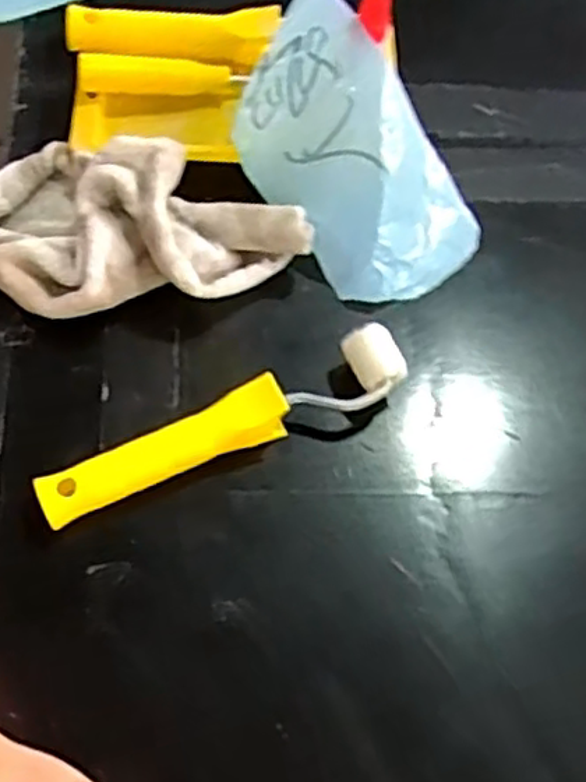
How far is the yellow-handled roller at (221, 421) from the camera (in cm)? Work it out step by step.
Endpoints: (43, 517), (399, 350)
Physical size ≈ 20.2 cm
Size in the image = √((399 - 43)² + (517 - 350)²) = 393 px
Focal length ≈ 860 px
Distance from the camera = focal length · physical size / size in the image = 860 · 20.2 / 393 = 44.2 cm
